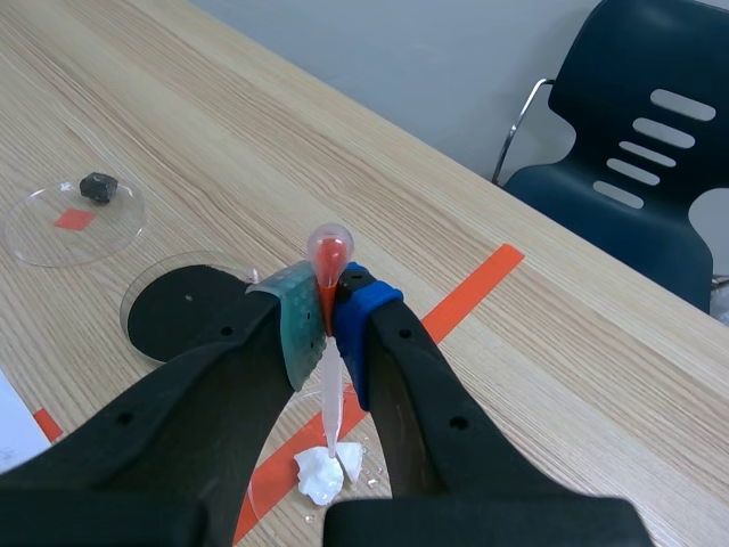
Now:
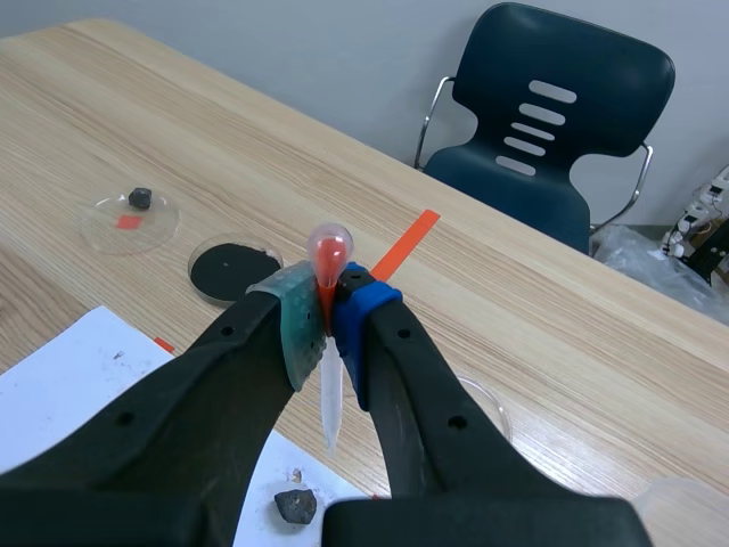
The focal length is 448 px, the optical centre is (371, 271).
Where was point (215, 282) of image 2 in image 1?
[163, 324]
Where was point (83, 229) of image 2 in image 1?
[8, 223]
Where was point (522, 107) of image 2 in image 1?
[637, 123]
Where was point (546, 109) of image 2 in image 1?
[669, 127]
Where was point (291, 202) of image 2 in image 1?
[308, 213]
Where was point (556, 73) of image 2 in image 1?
[691, 81]
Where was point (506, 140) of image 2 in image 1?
[609, 163]
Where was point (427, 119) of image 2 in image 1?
[514, 128]
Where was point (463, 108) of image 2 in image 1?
[559, 119]
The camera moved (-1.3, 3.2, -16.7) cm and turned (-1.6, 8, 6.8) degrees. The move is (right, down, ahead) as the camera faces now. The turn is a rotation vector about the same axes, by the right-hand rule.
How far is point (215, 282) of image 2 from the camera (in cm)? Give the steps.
In image 1: (163, 324)
Lens distortion: small
Without the rotation = (163, 324) rotated by (1.6, -8, -6.8) degrees = (90, 345)
Parallax in x = 90 - 215 = -125 px
Pixels from centre = 90 - 371 = -281 px
Depth = (focal length * move right - pixels from centre * move ahead) / parallax = (448 * (-1.3) - (-281) * (-16.7)) / (-125) = (-582.4 - 4692.7) / (-125) = -5275.1 / (-125) = 42.2 cm
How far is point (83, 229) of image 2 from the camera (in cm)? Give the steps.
In image 1: (8, 223)
Lens distortion: small
Without the rotation = (8, 223) rotated by (1.6, -8, -6.8) degrees = (-115, 256)
Parallax in x = -115 - 83 = -198 px
Pixels from centre = -115 - 371 = -486 px
Depth = (focal length * move right - pixels from centre * move ahead) / parallax = (448 * (-1.3) - (-486) * (-16.7)) / (-198) = (-582.4 - 8116.2) / (-198) = -8698.6 / (-198) = 43.9 cm
